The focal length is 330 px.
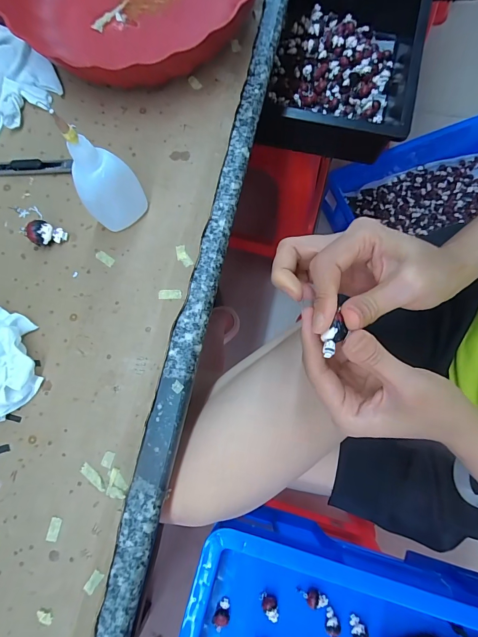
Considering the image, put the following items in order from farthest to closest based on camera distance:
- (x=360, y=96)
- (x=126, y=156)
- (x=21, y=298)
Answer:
(x=360, y=96) → (x=126, y=156) → (x=21, y=298)

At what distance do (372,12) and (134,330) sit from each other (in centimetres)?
72.3

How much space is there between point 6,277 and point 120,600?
26.9cm

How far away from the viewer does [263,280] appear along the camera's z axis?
1041 mm

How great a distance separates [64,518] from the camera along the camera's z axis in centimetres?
23.7

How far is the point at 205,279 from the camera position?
0.935 feet

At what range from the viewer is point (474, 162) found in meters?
1.118

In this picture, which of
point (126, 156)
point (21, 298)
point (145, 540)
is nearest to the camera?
point (145, 540)

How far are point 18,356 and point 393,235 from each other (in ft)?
0.913

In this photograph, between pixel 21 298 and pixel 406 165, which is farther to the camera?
pixel 406 165

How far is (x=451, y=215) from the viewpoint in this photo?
1065 millimetres

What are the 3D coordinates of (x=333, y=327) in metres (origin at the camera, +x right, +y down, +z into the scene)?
(0.059, 0.007, 0.209)

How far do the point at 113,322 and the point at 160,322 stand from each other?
0.125 feet

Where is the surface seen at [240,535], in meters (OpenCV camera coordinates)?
(0.001, 0.221, 0.326)

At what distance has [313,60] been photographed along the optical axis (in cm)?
60.4

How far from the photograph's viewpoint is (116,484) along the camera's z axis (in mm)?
241

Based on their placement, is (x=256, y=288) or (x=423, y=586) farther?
(x=256, y=288)

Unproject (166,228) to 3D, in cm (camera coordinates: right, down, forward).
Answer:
(-6.2, -7.6, 29.0)

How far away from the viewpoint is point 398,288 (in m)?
0.208

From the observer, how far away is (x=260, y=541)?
1.064ft

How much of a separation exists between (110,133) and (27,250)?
0.431ft

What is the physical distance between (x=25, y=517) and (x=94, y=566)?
6.2cm

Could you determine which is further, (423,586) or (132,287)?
(423,586)
